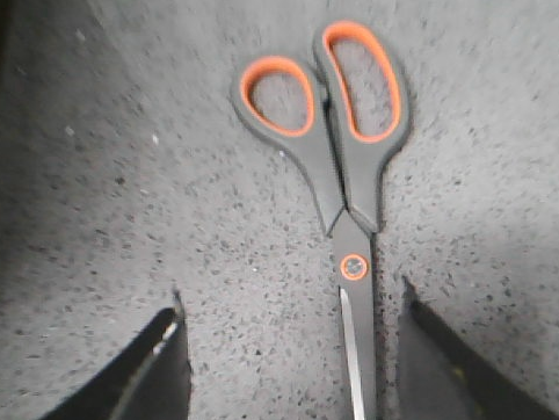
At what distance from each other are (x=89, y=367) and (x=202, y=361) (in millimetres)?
45

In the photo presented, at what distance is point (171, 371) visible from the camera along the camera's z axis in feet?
0.328

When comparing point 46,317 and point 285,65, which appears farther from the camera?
point 285,65

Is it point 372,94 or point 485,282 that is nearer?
point 485,282

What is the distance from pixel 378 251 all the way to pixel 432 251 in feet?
0.073

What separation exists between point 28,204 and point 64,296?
1.85 inches

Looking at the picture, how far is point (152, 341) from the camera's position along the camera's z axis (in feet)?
0.320

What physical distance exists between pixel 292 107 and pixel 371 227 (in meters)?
0.070

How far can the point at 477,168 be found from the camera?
0.814ft

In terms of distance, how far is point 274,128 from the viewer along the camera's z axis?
25.1 centimetres

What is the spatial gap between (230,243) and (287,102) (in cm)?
7.2

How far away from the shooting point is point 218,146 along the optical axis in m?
0.262

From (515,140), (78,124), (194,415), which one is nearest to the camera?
(194,415)

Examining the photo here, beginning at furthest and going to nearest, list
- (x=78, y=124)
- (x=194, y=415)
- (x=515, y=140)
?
(x=78, y=124) > (x=515, y=140) > (x=194, y=415)

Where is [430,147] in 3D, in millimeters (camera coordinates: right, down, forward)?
(68, -28, 253)

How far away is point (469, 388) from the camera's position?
82mm

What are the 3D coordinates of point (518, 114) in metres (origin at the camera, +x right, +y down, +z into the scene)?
(0.109, -0.043, 0.255)

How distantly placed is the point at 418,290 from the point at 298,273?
5.0cm

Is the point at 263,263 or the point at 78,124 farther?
the point at 78,124

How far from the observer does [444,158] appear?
251mm

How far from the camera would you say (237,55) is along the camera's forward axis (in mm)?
278

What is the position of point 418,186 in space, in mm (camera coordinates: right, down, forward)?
(61, -10, 248)

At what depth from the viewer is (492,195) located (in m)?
0.243
